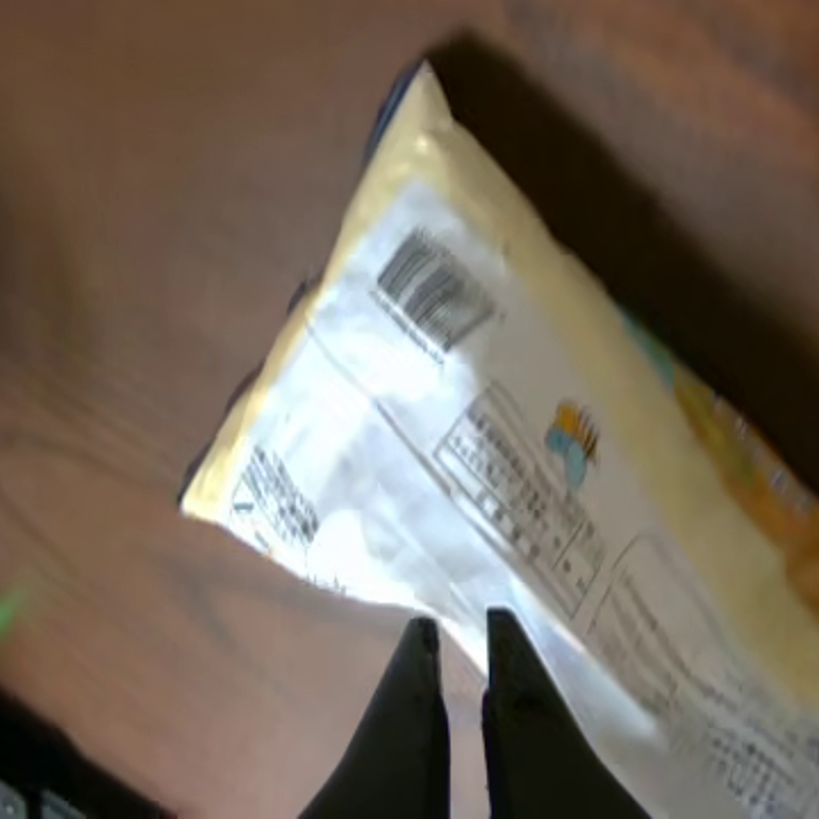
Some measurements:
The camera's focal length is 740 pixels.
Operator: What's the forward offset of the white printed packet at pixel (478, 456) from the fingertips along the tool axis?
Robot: 1.9 inches.
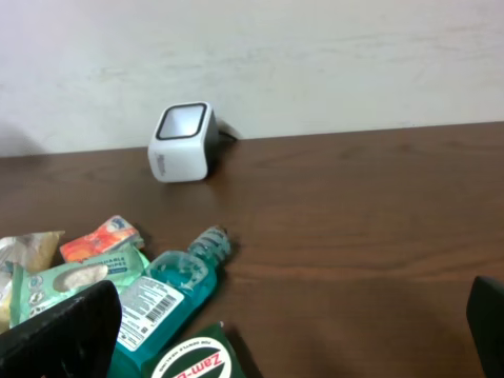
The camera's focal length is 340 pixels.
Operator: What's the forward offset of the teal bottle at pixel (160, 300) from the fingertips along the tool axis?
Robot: 5.4 inches.
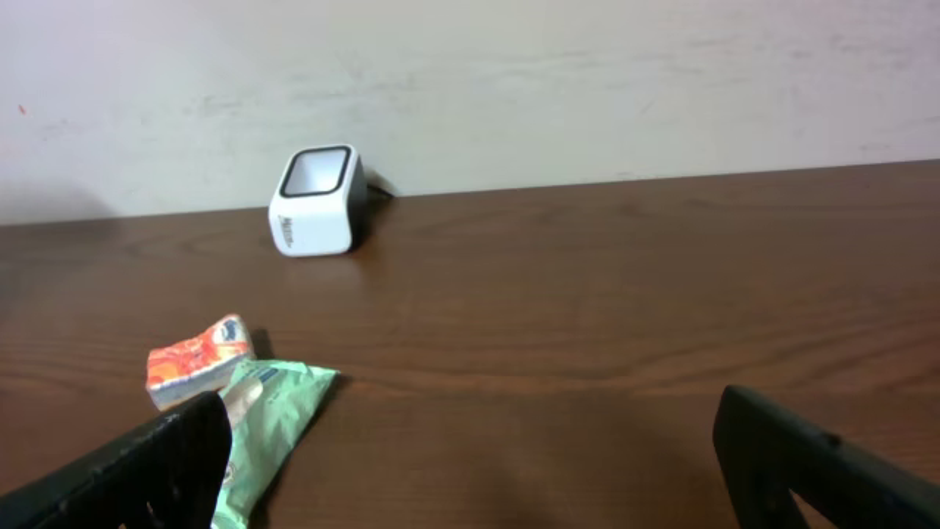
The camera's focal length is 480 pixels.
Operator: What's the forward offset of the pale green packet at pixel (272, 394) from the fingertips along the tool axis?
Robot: 6.6 inches.
